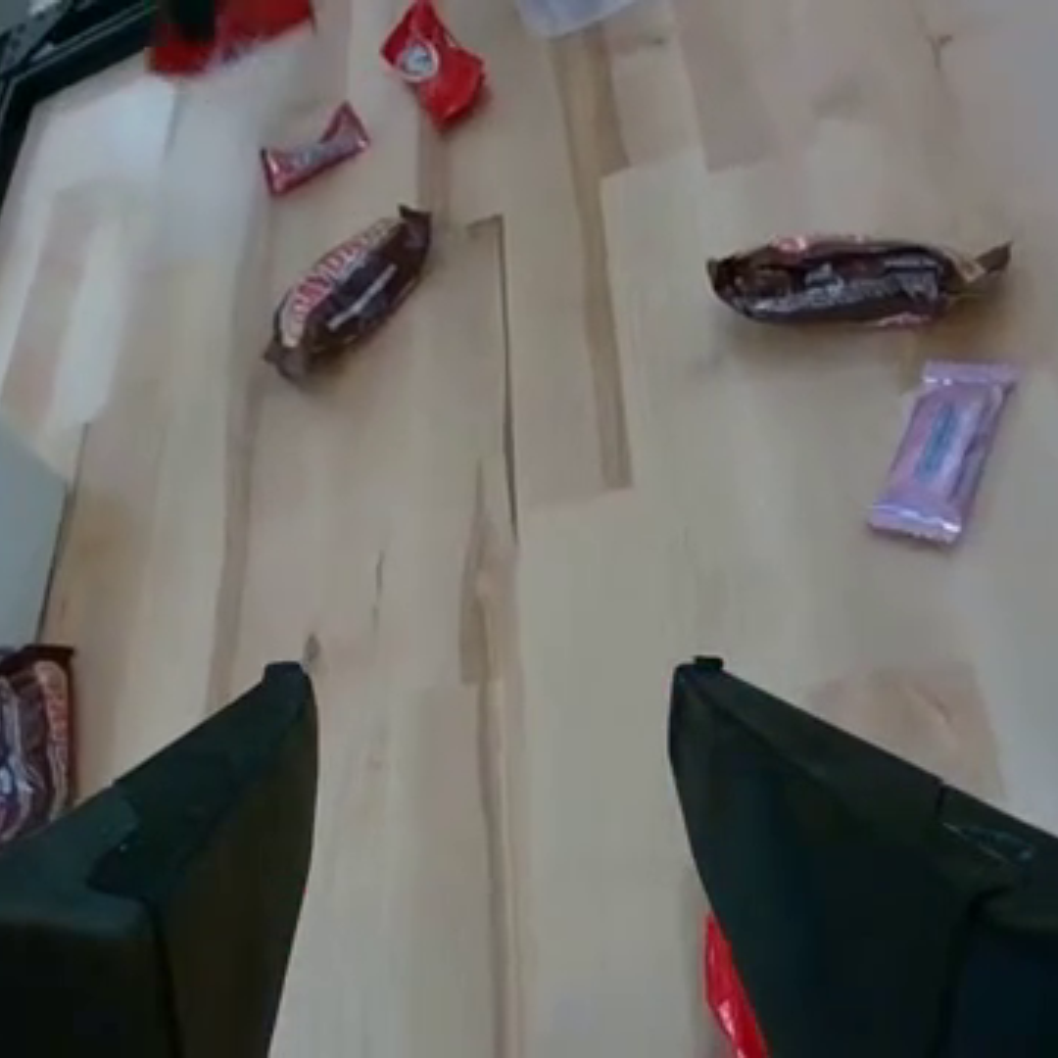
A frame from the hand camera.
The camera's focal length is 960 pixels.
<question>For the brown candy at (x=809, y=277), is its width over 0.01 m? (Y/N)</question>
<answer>Y.</answer>
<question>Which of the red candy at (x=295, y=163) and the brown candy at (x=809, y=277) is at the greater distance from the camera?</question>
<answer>The red candy.</answer>
